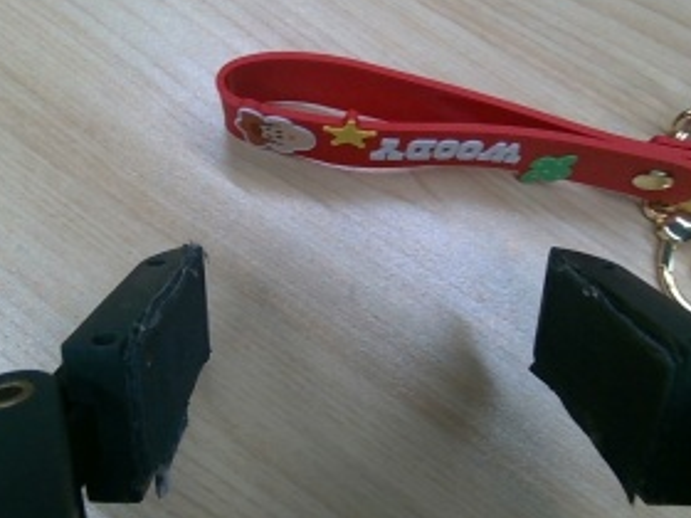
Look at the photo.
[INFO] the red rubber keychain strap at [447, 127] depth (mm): 109
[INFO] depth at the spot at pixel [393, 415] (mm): 109
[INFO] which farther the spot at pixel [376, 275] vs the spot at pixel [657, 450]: spot at pixel [376, 275]
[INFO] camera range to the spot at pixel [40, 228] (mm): 111
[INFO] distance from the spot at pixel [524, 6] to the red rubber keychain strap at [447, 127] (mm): 63
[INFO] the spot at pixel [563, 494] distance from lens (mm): 109
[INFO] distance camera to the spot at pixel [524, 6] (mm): 147
